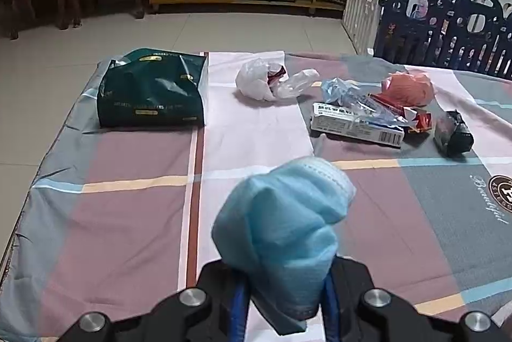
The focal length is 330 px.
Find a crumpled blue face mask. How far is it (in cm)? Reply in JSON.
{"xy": [283, 225], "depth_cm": 8.7}
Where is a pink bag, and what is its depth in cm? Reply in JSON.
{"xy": [407, 87], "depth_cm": 49.2}
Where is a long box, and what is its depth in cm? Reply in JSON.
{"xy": [356, 127], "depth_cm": 45.3}
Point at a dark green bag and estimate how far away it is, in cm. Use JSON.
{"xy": [154, 89], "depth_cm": 41.8}
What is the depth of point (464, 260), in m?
0.321
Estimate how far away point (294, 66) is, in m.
0.614
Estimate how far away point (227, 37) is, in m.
1.917
